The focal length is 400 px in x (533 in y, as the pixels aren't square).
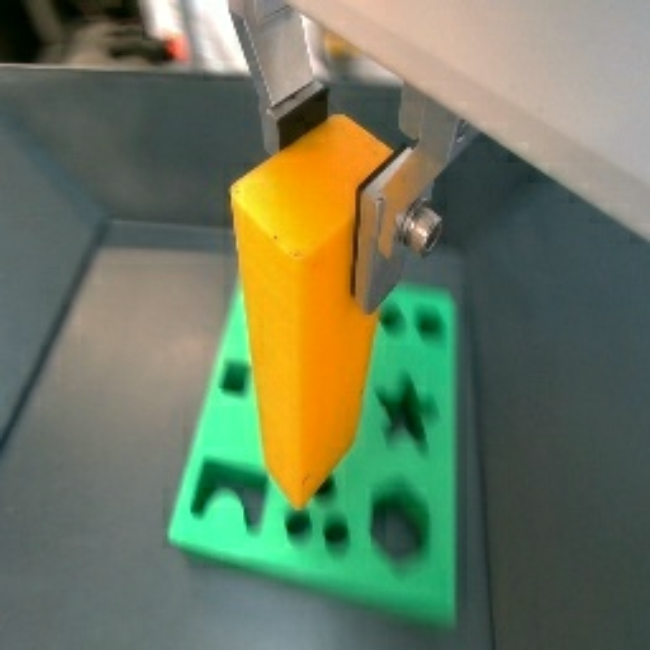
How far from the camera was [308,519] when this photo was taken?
1.112ft

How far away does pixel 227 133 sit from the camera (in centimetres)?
47.2

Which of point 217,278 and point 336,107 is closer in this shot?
point 336,107

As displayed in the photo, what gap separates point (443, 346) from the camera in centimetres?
39.0

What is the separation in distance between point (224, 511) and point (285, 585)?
0.077m

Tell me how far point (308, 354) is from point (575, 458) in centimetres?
28.3

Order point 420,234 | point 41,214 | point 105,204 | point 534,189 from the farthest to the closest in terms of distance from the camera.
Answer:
point 105,204 > point 41,214 > point 534,189 > point 420,234

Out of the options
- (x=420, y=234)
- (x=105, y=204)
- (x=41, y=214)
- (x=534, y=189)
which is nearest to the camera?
(x=420, y=234)

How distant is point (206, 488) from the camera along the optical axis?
0.358m

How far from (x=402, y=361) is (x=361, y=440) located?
0.242 ft

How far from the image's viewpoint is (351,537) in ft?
1.040

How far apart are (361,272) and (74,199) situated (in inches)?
20.94

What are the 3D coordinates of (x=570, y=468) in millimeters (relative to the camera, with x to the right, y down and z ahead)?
(204, 87, 316)

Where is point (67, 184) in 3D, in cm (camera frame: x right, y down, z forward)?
(-33.3, -14.1, 52.1)

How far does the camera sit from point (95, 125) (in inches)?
18.93

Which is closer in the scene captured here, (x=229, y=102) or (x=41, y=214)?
(x=229, y=102)

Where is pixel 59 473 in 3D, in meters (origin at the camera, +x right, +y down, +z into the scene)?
(-0.262, 0.113, 0.398)

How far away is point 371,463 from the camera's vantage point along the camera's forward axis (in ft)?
1.122

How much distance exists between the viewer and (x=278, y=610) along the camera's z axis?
0.340m

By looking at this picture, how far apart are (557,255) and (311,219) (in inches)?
14.27

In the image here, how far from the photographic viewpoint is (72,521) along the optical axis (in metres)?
0.378

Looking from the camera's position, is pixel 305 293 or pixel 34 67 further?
pixel 34 67

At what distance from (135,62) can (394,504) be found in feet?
1.614
